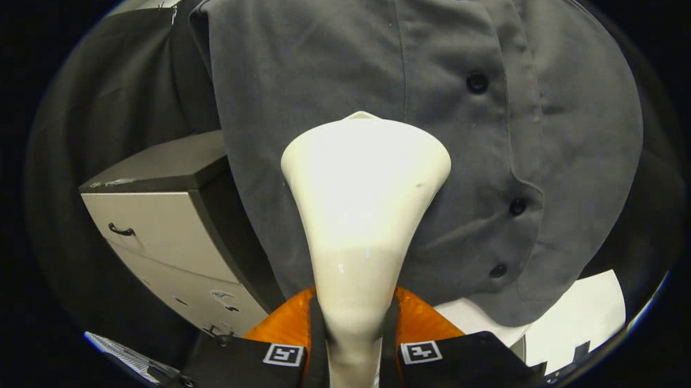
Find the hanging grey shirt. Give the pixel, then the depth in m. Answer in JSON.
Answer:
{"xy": [335, 53], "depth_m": 0.126}

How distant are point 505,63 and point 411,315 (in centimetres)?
18.7

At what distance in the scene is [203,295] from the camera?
1.015 feet

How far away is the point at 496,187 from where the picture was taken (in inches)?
5.40

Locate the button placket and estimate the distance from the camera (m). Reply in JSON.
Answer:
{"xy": [481, 84], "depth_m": 0.115}

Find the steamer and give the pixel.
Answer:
(362, 199)

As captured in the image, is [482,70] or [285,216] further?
[285,216]

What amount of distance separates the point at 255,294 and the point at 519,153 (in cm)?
33.0

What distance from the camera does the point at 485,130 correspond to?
12.8cm

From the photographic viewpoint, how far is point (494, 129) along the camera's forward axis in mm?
126

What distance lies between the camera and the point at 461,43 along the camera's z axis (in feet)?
0.341

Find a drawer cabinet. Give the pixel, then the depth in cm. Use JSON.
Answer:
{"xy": [167, 227], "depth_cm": 20.1}

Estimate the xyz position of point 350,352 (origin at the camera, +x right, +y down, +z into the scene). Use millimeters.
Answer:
(1, 95, 92)

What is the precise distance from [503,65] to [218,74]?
0.655 ft

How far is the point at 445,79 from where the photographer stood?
12.1 centimetres

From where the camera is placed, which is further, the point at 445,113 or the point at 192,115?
the point at 192,115

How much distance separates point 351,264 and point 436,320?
53mm

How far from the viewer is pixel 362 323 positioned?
0.311 ft

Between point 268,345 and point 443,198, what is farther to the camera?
point 443,198

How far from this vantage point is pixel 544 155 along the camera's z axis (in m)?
0.120

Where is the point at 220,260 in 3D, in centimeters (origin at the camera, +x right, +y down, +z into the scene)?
(-13.7, 8.3, 21.4)
